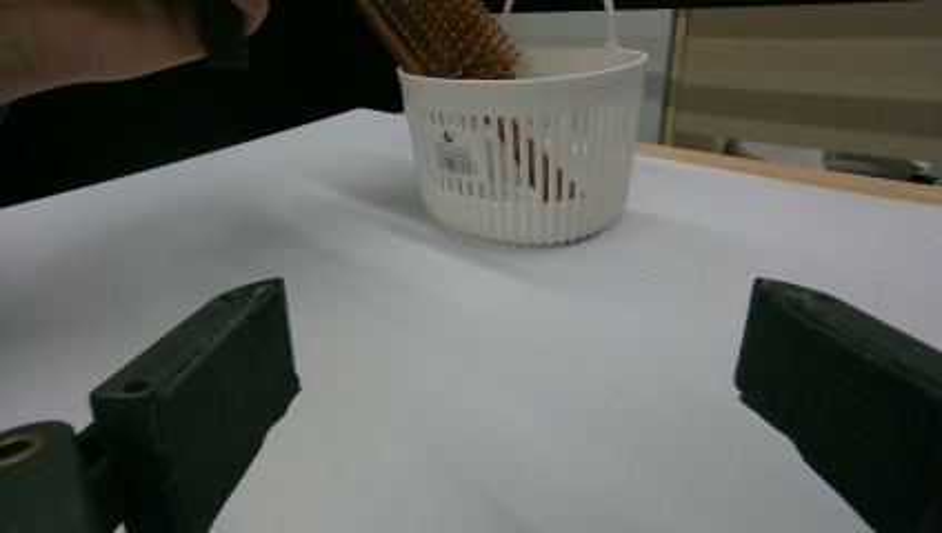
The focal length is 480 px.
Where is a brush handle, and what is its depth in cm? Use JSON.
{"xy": [223, 25], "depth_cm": 28.1}
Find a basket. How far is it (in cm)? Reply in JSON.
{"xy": [525, 138], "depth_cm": 26.4}
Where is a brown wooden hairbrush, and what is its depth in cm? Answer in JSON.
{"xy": [445, 41], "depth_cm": 31.6}
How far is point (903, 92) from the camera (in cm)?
106.4
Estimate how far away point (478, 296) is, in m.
0.261
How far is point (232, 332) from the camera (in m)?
0.070
